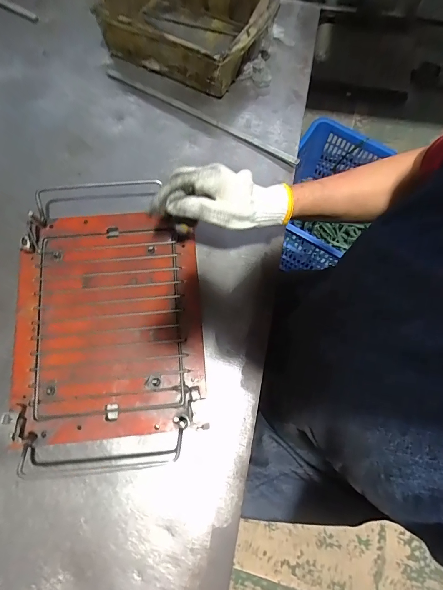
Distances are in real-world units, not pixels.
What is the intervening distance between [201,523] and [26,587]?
20.2 cm

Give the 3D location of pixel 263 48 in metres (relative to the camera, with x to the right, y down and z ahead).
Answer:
(0.068, -0.403, 0.536)

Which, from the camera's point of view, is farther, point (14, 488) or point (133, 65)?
point (133, 65)

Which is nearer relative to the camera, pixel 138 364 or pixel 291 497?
pixel 138 364

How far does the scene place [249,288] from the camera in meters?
0.468

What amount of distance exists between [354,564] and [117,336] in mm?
1049

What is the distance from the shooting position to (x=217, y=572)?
38.1 cm

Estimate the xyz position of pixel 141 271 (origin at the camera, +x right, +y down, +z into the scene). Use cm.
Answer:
(-11.1, -3.2, 45.6)

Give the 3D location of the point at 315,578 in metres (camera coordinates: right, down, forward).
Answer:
(0.276, 0.828, 0.960)

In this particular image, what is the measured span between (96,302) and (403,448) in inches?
14.63

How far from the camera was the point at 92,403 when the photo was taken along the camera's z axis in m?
0.408

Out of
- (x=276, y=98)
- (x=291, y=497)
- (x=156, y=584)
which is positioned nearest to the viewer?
(x=156, y=584)

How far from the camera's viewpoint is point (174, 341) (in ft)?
1.413

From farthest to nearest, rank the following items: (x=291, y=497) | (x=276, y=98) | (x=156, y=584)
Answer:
(x=276, y=98), (x=291, y=497), (x=156, y=584)

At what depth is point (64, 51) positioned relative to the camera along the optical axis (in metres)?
0.568

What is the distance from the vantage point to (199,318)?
1.456ft

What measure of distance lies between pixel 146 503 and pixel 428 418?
1.092 ft

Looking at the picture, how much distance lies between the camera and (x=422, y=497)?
0.678ft

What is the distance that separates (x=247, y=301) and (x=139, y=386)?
18.2 centimetres

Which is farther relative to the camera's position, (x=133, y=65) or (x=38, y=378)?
(x=133, y=65)

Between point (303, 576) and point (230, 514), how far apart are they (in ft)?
2.727

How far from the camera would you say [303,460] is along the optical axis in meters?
0.466

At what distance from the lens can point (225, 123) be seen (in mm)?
524
